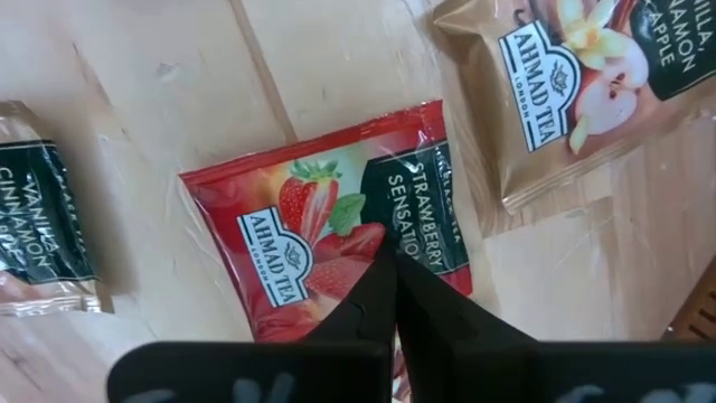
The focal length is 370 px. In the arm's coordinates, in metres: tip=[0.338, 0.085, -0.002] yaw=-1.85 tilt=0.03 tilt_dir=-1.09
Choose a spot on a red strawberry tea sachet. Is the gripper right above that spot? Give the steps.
Red strawberry tea sachet: at (324, 228)
Spot straight below the gripper: (391, 253)
Offset right in the picture ≈ -0.021 m
Offset up in the picture ≈ 0.011 m
Picture right, in the arm's axes = (cos(yaw), sin(yaw)) = (cos(-1.85), sin(-1.85)) = (-0.276, -0.961)
Picture up, in the arm's axes = (-sin(yaw), cos(yaw)) = (0.961, -0.276)
Move = offset right × picture right + offset up × picture up = -0.021 × (-0.276, -0.961) + 0.011 × (0.961, -0.276) = (0.016, 0.017) m
New position = tip + move = (0.338, 0.085) + (0.016, 0.017) = (0.354, 0.102) m
Distance to move = √(0.016² + 0.017²) = 0.023 m
Lined up (within 0.02 m)? 0.023 ≥ 0.02, so no
